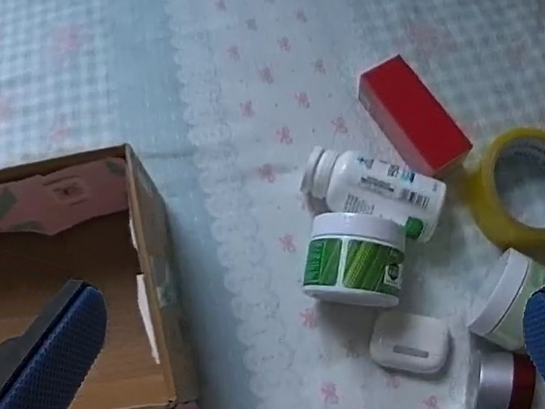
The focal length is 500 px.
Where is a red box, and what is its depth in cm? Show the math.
Pixel: (414, 125)
Opposite edges: (371, 68), (450, 166)
Apparent size = sqrt((450 - 371)^2 + (166 - 68)^2) = 126 px
Actual size: about 10.3 cm
Depth = focal length * actual size / apparent size = 500 * 10.3 / 126 = 40.9 cm
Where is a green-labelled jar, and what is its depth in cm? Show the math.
Pixel: (354, 270)
Opposite edges: (307, 252), (402, 265)
Apparent size = sqrt((402 - 307)^2 + (265 - 252)^2) = 96 px
Actual size: about 6.4 cm
Depth = focal length * actual size / apparent size = 500 * 6.4 / 96 = 33.3 cm
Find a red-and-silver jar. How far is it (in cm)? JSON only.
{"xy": [503, 383], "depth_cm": 28.9}
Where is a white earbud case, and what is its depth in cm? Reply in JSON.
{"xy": [410, 343], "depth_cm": 33.2}
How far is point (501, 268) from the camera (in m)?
0.332
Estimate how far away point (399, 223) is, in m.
0.334
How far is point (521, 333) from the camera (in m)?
0.307
